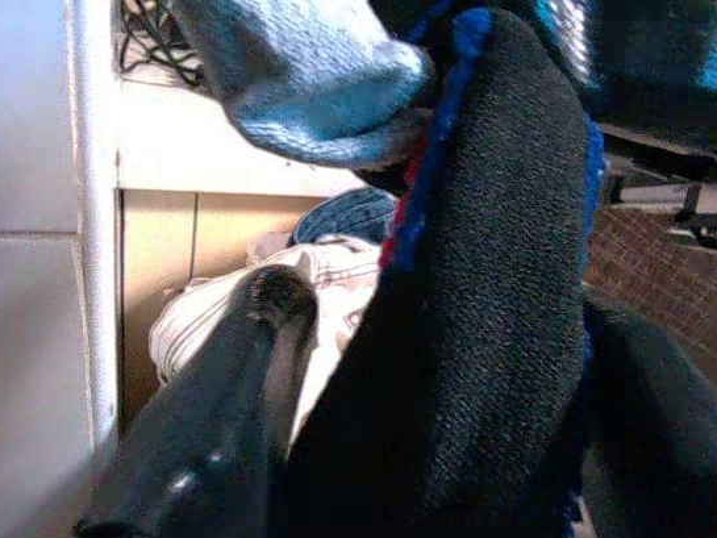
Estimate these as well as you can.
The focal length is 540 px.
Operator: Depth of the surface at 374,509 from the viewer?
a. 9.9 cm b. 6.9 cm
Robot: b.
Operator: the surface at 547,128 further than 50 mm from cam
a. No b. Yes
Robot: b.
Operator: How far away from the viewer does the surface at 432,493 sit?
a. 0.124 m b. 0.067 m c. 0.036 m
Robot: b.
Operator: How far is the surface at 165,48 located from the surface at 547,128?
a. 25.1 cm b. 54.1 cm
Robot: b.
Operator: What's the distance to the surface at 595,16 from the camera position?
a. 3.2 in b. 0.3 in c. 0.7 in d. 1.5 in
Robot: a.
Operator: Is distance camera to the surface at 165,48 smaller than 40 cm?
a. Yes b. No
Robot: b.
